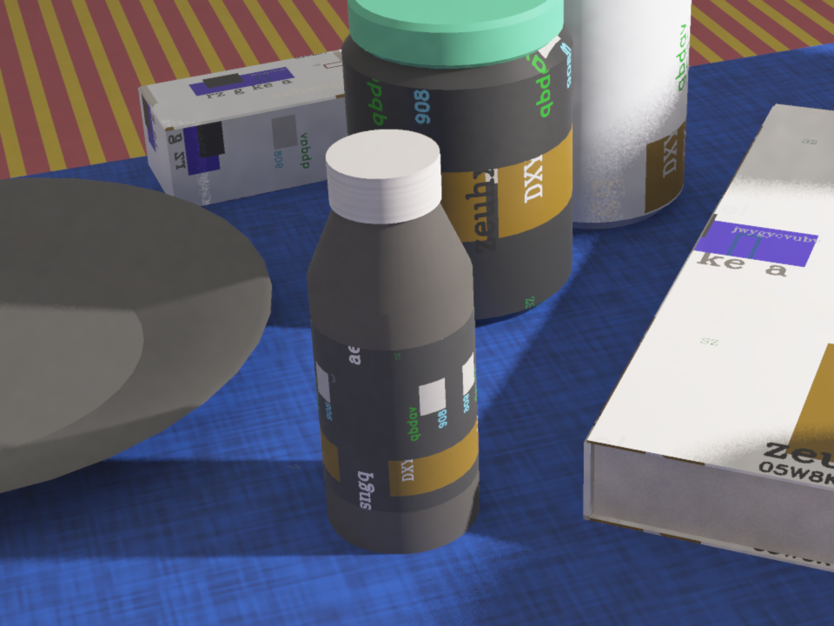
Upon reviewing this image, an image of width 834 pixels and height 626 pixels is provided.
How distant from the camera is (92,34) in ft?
9.29

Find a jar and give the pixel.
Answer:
[480,128]

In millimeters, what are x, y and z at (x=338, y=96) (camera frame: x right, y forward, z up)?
(-31, 686, 86)

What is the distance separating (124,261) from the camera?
633 mm

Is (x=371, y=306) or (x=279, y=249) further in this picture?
(x=279, y=249)

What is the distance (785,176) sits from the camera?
2.053 ft

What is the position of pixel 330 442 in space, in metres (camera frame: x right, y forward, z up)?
(-0.024, 0.486, -0.037)

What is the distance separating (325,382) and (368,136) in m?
0.07

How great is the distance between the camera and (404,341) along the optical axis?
1.502ft

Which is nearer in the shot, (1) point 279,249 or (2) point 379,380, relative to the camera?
(2) point 379,380

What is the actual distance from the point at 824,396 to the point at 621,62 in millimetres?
167

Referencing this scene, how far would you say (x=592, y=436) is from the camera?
0.49m

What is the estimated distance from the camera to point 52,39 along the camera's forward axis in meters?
2.82

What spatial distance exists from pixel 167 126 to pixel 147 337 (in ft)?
0.36

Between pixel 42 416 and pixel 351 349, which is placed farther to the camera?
pixel 42 416

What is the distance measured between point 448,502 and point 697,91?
0.33 m

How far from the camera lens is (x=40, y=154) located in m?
2.44

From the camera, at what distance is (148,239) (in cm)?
63.8
